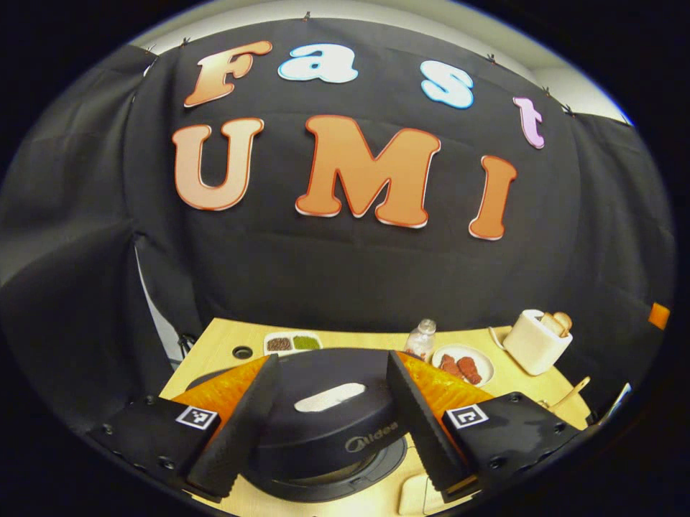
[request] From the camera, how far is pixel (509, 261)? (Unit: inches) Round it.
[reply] 27 inches or so.
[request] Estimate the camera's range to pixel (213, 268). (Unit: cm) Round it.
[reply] About 65 centimetres.
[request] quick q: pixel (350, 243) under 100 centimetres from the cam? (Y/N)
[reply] Y
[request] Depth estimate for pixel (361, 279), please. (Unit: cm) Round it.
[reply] Looks like 66 centimetres.
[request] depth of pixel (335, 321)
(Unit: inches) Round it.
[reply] About 28 inches from the camera.
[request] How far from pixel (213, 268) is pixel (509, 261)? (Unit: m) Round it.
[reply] About 1.02 metres.
